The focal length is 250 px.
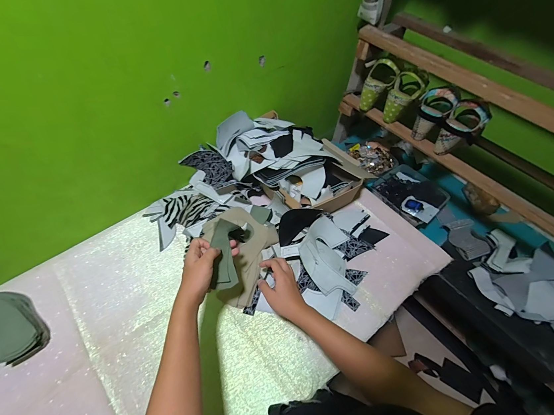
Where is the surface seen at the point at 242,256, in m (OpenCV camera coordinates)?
(-0.081, 0.116, 0.597)

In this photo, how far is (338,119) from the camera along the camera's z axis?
100.0 centimetres

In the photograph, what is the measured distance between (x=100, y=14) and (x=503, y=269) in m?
1.091

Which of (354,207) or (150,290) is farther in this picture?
(354,207)

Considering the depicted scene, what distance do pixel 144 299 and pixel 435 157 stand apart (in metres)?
0.846

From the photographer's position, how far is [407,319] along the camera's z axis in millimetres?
1270

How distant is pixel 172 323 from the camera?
1.184 feet

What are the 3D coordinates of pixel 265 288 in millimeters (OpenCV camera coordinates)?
(-23, 156, 486)

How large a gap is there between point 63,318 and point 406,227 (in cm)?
84.4

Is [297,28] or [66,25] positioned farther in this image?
[297,28]

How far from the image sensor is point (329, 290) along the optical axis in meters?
0.576

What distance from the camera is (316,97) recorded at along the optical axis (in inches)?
35.11

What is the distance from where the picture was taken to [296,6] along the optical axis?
61.1 cm

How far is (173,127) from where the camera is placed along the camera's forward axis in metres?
0.590

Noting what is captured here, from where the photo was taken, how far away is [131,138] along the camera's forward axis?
544mm

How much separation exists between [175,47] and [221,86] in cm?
13.8

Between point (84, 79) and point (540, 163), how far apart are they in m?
1.289

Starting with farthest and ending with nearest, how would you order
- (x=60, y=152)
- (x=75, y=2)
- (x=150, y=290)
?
1. (x=150, y=290)
2. (x=60, y=152)
3. (x=75, y=2)

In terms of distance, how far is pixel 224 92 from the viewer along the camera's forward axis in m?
0.617

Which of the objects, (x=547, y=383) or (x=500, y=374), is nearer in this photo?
(x=547, y=383)

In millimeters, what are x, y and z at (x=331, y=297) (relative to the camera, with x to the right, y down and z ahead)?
(123, 204, 576)

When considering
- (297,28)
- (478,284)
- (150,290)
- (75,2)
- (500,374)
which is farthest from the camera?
(500,374)

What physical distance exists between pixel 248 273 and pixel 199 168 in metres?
0.336
